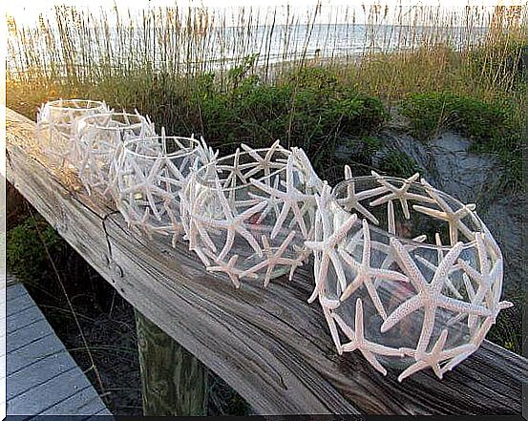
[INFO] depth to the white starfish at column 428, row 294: 700 millimetres
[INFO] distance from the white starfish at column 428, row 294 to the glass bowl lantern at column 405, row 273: 28 millimetres
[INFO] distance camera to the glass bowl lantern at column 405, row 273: 715 millimetres
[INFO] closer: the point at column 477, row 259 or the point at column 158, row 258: the point at column 477, row 259
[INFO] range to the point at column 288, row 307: 820 millimetres
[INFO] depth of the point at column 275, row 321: 814 millimetres
